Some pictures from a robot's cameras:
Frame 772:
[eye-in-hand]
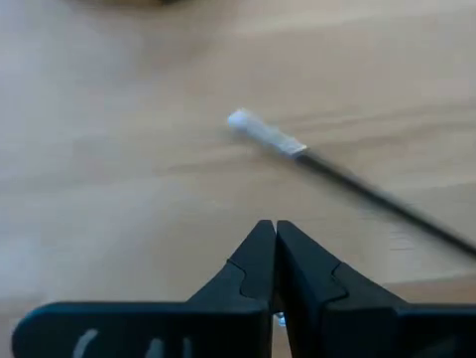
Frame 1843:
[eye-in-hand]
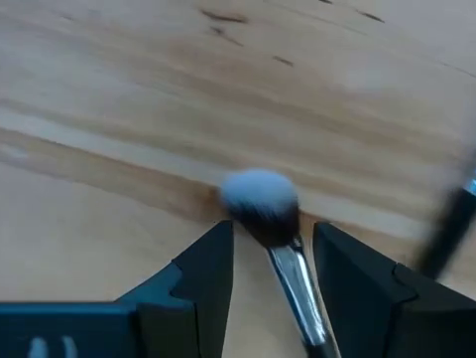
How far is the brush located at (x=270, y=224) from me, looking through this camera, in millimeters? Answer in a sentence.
Relative to the camera, the brush located at (x=270, y=224) sits at a depth of 100 millimetres.
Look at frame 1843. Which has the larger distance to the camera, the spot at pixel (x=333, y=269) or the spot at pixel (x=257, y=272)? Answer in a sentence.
Checking the spot at pixel (x=333, y=269) against the spot at pixel (x=257, y=272), the farther from the camera turns out to be the spot at pixel (x=257, y=272).
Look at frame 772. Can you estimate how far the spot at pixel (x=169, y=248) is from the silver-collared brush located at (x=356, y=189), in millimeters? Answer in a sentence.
In the real scene, the silver-collared brush located at (x=356, y=189) and the spot at pixel (x=169, y=248) are separated by 85 millimetres, point to point.
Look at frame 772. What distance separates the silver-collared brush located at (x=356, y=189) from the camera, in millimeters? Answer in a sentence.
The silver-collared brush located at (x=356, y=189) appears at a camera distance of 137 millimetres.
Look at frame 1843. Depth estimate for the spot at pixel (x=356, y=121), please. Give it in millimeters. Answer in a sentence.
From where the picture was taken, the spot at pixel (x=356, y=121) is about 87 millimetres away.
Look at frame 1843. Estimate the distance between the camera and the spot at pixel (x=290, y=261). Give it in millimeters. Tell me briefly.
The depth of the spot at pixel (x=290, y=261) is 105 millimetres.
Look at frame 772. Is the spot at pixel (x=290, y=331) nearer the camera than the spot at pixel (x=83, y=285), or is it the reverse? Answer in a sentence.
Between the spot at pixel (x=290, y=331) and the spot at pixel (x=83, y=285), the one that comes first in depth is the spot at pixel (x=290, y=331).
